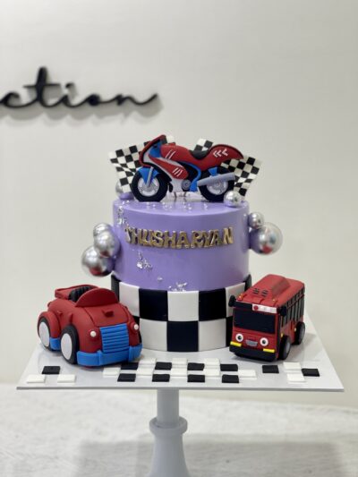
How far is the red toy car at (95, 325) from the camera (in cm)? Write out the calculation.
Endpoints: (36, 327), (139, 327)
True size ≈ 10.8 cm
Size in pixels = 139 - 36 = 103 px
Focal length ≈ 880 px
Distance from the camera = focal length * true size / size in pixels = 880 * 10.8 / 103 = 92.3 cm
